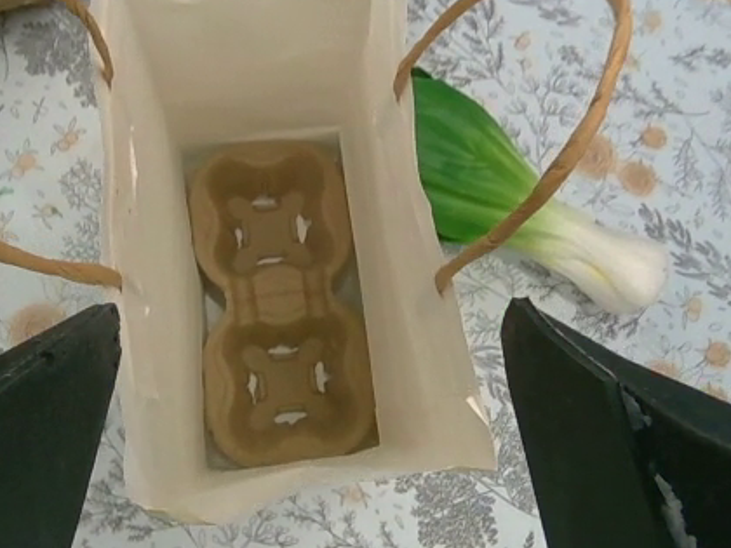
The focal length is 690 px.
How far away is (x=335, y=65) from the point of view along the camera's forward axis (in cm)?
35.6

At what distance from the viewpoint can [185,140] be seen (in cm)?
43.9

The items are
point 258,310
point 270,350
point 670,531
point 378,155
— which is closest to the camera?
point 670,531

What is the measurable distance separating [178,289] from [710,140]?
445 millimetres

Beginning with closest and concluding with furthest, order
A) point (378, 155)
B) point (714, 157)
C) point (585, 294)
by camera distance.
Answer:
point (378, 155)
point (585, 294)
point (714, 157)

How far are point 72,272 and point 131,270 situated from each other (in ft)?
0.188

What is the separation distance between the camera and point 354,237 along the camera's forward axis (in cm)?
45.2

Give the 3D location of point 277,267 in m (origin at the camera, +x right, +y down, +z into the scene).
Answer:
(-0.059, -0.005, 0.457)

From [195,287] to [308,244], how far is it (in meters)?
0.099

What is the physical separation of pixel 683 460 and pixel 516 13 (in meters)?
0.544

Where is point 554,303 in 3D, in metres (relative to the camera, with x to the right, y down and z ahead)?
(0.138, 0.021, 0.516)

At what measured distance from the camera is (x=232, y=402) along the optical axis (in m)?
0.431

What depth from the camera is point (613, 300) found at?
481 mm

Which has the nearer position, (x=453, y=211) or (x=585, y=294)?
(x=453, y=211)

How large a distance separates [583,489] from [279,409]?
0.375m

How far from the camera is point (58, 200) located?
1.580ft

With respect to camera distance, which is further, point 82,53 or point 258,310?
point 82,53

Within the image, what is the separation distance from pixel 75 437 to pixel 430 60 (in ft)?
1.572

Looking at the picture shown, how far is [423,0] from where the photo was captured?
0.553 m

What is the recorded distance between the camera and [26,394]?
100 mm

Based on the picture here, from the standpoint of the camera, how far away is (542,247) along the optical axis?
0.475m

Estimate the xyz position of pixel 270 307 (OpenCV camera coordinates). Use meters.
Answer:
(-0.062, 0.021, 0.445)

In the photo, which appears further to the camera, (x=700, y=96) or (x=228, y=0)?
(x=700, y=96)
